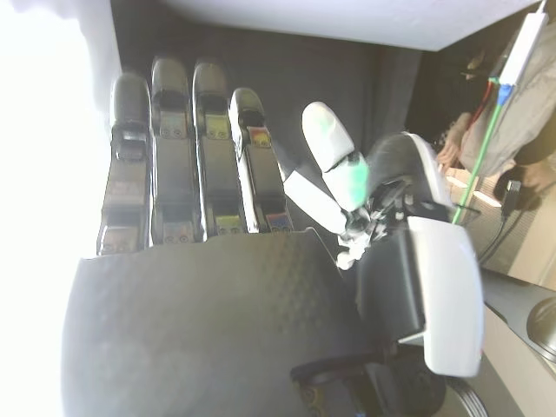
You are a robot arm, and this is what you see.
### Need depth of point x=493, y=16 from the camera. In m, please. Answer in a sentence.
Measured from the camera, point x=493, y=16 is 0.378 metres away.

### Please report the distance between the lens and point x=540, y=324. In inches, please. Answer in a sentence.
The range from the camera to point x=540, y=324 is 14.4 inches.

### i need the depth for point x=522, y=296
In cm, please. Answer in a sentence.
Point x=522, y=296 appears at a camera distance of 40.6 centimetres.

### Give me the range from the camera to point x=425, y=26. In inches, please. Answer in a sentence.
The depth of point x=425, y=26 is 18.2 inches.

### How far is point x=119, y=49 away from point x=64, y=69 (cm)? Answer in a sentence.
A straight line from point x=119, y=49 to point x=64, y=69 would be 11.8 centimetres long.

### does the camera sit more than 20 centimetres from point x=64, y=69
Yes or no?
Yes

